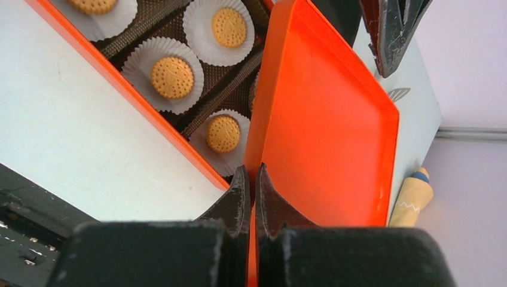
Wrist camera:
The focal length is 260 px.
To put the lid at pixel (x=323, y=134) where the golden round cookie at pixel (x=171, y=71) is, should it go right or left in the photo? Left
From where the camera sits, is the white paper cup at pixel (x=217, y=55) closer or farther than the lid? Farther
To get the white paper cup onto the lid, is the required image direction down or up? Down
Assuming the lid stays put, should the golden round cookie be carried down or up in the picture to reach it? Down
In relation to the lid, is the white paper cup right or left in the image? Left
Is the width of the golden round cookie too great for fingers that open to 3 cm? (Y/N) Y
